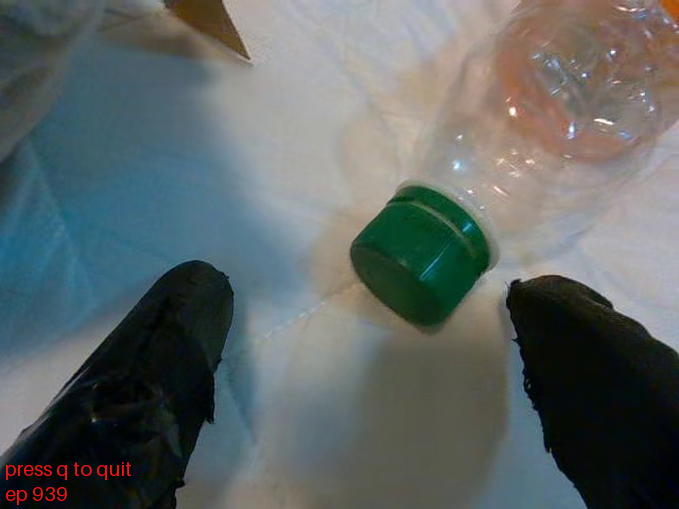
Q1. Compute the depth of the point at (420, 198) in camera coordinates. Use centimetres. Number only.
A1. 10.9

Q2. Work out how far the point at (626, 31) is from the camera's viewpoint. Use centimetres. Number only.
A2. 11.1

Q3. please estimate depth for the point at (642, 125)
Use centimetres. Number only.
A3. 12.2

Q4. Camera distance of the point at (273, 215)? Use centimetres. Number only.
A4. 12.7

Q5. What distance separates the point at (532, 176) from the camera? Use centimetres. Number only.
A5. 12.5

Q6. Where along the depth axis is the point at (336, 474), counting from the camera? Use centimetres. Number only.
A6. 9.6

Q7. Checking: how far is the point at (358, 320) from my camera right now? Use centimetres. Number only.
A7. 11.3

